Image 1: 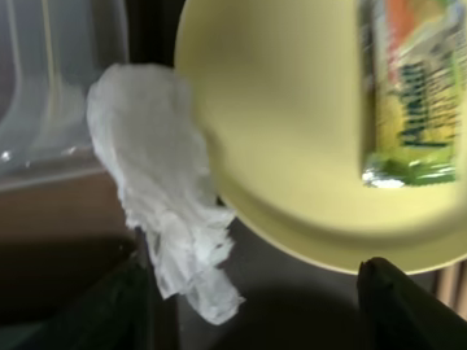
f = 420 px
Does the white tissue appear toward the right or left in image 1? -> left
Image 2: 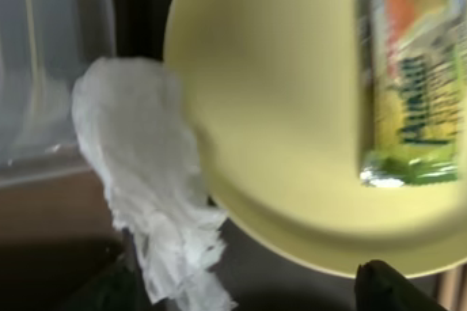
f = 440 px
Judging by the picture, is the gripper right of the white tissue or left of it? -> right
